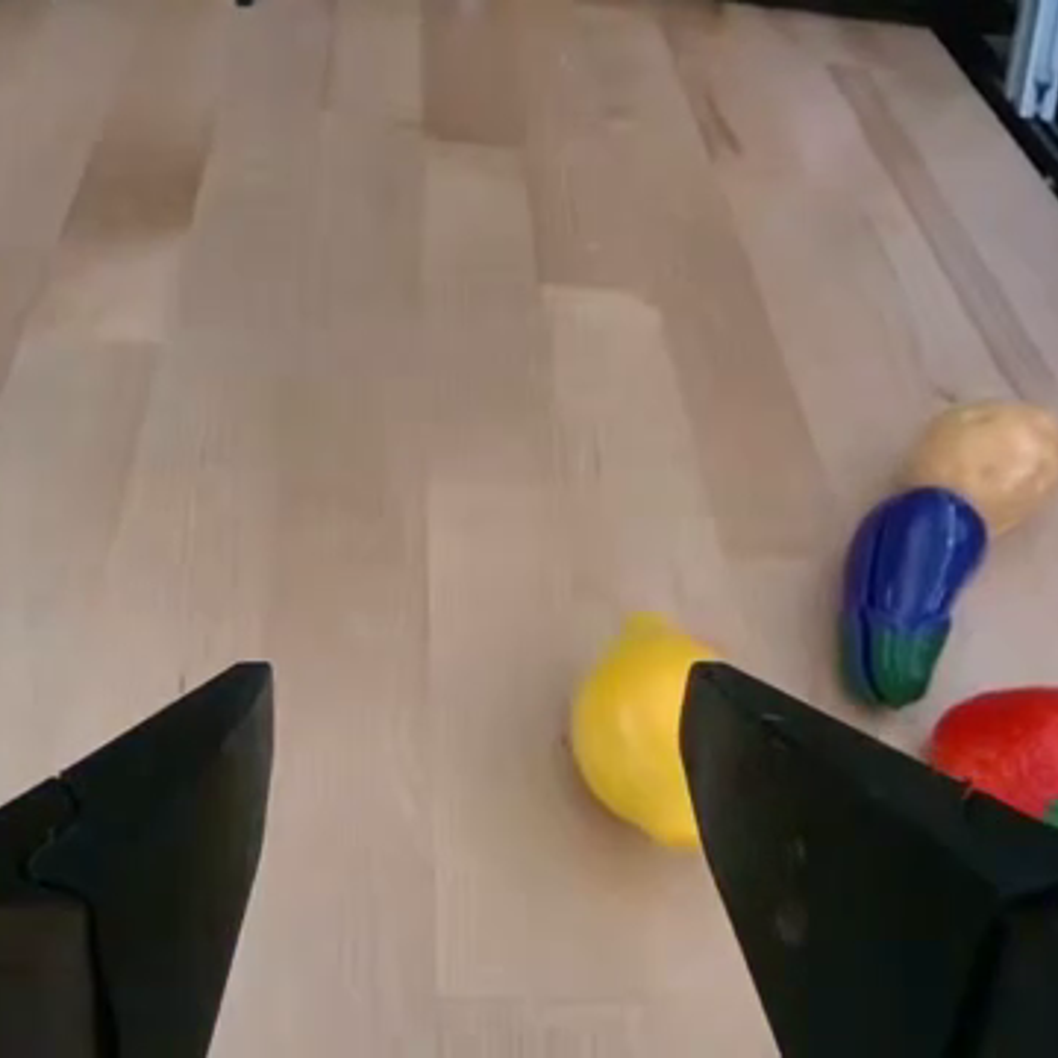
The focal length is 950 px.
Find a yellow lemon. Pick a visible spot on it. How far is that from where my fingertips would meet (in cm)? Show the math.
Where the fingertips would meet: pixel (482, 704), depth ≈ 11.0 cm
Yellow lemon: pixel (630, 703), depth ≈ 22.7 cm
Forward = object depth - fingertip depth = 22.7 - 11.0 = 11.7 cm
Right of the fingertips ≈ 4.6 cm
Down from the fingertips ≈ 2.0 cm
Distance = √(forward² + right² + down²) = √(11.7² + 4.6² + 2.0²) = 12.7 cm
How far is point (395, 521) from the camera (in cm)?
29.4
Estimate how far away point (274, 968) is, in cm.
21.1
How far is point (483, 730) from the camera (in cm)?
25.4
